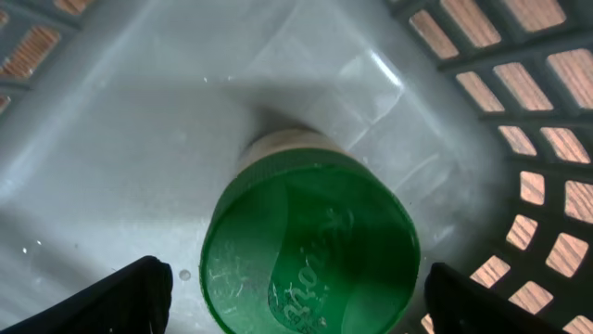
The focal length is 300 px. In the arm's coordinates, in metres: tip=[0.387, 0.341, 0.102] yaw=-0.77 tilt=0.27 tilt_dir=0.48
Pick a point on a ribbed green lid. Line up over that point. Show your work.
Ribbed green lid: at (309, 263)
Where the gripper would land: (294, 274)
Gap right in the image ≈ 0.004 m
Gap up in the image ≈ 0.007 m
Image right, in the arm's axes = (cos(yaw), sin(yaw)) = (cos(-0.77), sin(-0.77)) = (0.718, -0.696)
Image up, in the arm's axes = (-sin(yaw), cos(yaw)) = (0.696, 0.718)
Move = gap right · image right + gap up · image up = 0.004 · (0.718, -0.696) + 0.007 · (0.696, 0.718) = (0.008, 0.002) m
New position = tip + move = (0.387, 0.341) + (0.008, 0.002) = (0.395, 0.343) m
Length of the move = √(0.008² + 0.002²) = 0.008 m
Lined up already (within 0.02 m)? 0.008 < 0.02, so yes
